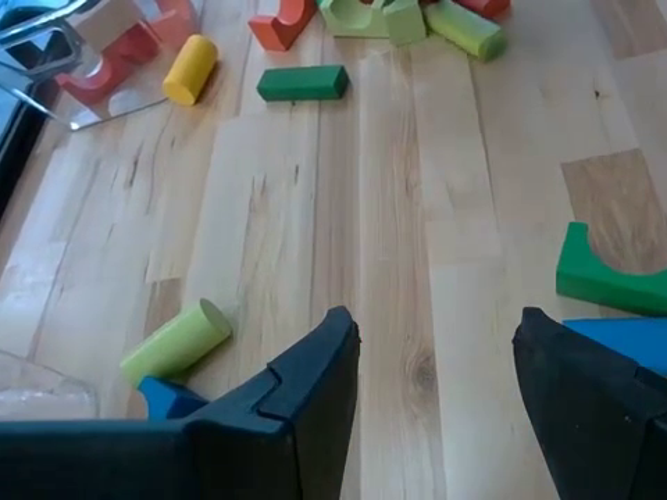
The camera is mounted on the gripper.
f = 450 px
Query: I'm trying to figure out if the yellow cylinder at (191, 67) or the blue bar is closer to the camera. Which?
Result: The blue bar
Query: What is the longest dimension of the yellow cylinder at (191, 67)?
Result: Approximately 6.7 centimeters
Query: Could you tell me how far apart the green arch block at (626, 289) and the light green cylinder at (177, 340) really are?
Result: Approximately 24.6 centimeters
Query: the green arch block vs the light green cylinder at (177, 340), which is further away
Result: The light green cylinder
